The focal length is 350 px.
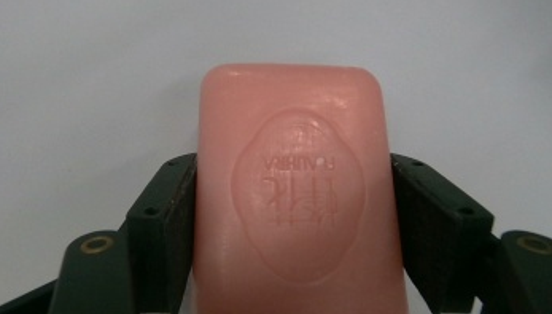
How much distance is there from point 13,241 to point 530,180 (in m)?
0.177

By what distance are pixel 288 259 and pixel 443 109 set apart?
0.094 m

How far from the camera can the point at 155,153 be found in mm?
115

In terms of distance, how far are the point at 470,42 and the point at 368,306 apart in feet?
0.403

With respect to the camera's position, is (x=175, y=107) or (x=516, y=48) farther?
(x=516, y=48)

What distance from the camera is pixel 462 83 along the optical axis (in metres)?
0.141

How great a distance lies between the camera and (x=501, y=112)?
0.457 ft

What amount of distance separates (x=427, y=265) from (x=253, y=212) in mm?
40

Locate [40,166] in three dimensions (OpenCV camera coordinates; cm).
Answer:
(-7.8, 0.3, 10.9)

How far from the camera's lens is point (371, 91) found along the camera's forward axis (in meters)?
0.091

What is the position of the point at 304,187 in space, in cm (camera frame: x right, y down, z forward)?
(0.7, 0.7, 8.1)

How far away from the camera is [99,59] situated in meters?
0.123

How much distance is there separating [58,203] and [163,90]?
0.169ft

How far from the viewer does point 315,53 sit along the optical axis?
0.447ft

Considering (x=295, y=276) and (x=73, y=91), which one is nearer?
(x=295, y=276)

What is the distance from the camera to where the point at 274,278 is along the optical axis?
0.077m

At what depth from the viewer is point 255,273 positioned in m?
0.077

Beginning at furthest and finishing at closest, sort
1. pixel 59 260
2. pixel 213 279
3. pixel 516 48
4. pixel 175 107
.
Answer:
pixel 516 48 > pixel 175 107 > pixel 59 260 > pixel 213 279

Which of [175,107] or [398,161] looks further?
[175,107]

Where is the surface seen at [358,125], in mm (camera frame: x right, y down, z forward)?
(20, -8, 88)

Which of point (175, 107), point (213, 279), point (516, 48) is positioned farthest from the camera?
point (516, 48)

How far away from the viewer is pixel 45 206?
0.105 metres

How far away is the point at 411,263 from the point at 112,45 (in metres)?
0.123
